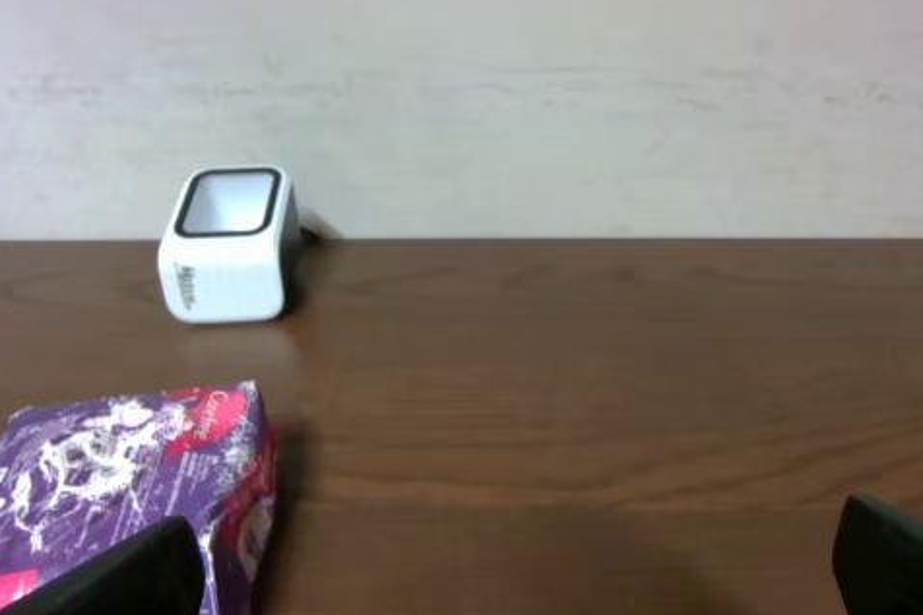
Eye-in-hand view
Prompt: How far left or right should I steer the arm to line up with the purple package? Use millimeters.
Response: 172 millimeters left.

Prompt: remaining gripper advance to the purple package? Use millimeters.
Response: Approximately 149 millimeters.

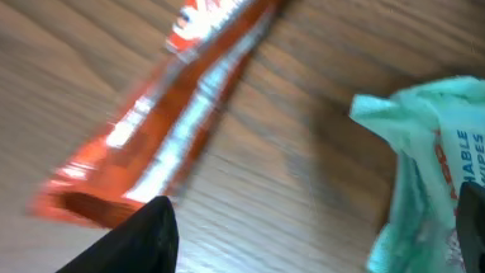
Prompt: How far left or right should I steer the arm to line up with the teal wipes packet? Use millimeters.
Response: 51 millimeters right.

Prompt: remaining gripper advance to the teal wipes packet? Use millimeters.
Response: Approximately 41 millimeters.

